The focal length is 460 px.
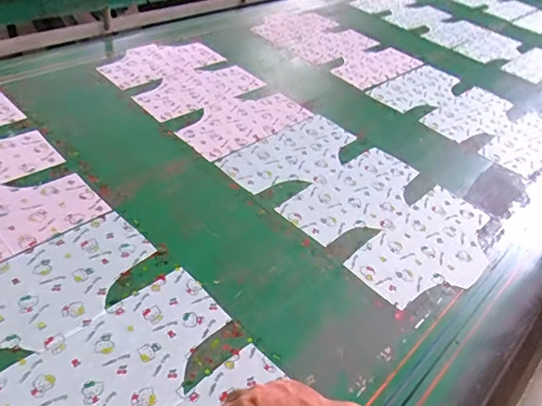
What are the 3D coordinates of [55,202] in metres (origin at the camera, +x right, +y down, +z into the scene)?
(-0.369, -0.002, 0.784)

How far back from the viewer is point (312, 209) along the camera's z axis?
0.855 metres

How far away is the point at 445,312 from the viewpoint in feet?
2.345

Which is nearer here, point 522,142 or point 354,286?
point 354,286

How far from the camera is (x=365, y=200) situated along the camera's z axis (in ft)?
2.941

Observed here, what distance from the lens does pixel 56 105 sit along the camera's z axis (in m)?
1.025

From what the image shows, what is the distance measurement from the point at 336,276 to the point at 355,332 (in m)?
0.114

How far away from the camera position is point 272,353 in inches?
24.56

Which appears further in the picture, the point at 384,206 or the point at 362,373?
the point at 384,206

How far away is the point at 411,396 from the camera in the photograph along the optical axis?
0.606m

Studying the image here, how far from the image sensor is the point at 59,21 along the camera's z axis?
73.62 inches

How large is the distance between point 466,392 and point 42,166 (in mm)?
802

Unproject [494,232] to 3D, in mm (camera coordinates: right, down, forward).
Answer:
(430, 56, 880)

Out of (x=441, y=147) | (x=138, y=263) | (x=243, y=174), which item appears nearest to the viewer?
(x=138, y=263)

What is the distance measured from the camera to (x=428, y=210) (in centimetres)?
89.7

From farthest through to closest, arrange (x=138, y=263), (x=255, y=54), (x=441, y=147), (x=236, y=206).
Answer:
(x=255, y=54) > (x=441, y=147) > (x=236, y=206) > (x=138, y=263)

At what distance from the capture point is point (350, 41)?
5.125 feet

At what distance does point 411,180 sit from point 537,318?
35.6 centimetres

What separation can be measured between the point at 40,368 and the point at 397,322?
0.489m

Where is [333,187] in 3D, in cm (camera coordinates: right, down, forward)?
(12.6, -3.1, 91.7)

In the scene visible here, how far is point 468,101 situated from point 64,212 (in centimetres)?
113.1

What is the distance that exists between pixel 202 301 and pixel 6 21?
1643mm

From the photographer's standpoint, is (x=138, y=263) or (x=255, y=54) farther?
(x=255, y=54)
